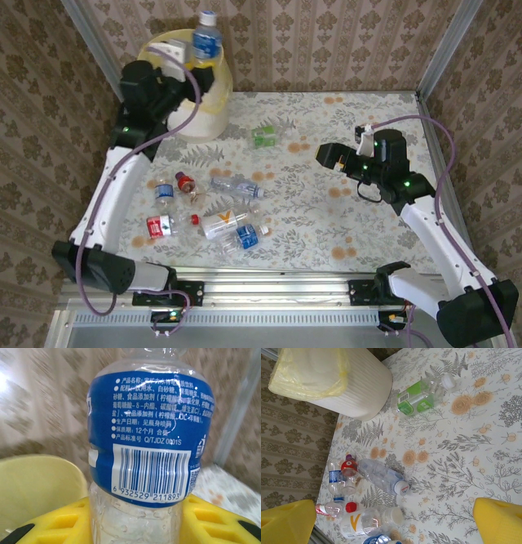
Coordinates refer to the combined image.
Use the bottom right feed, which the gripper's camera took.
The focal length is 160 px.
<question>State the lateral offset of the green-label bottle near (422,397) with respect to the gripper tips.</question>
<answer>Best guess: 68 millimetres right.</answer>
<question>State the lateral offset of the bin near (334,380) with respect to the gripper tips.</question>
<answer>Best guess: 148 millimetres left.</answer>
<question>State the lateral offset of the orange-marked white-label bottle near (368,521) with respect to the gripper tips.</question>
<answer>Best guess: 55 millimetres left.</answer>
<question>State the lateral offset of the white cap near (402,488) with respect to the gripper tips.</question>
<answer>Best guess: 22 millimetres right.</answer>
